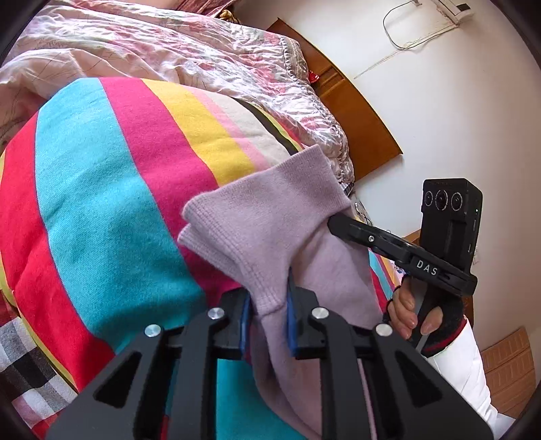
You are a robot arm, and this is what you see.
### Measure the straight-line distance from the striped blanket at (112, 189) to the spot at (154, 67). Report lengths in centimeters.
39.4 cm

### Give me the depth of the spot at (154, 67). Report lengths in centimeters.
29.1 cm

### Figure out whether the striped blanket at (112, 189) or the lilac knit pants at (270, 230) is nearer the camera.
the striped blanket

### need distance the spot at (157, 153) to the lilac knit pants at (270, 230)
Report lengths in centimeters.
8.7 cm

